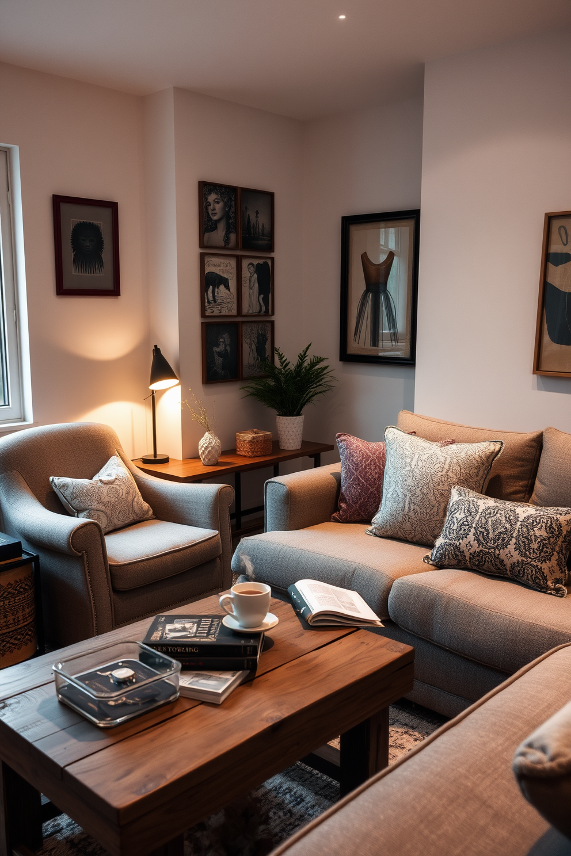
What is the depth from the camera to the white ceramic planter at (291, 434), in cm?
413.3
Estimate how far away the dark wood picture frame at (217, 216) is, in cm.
392.6
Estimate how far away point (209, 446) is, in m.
3.746
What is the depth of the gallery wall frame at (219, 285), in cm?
399.8
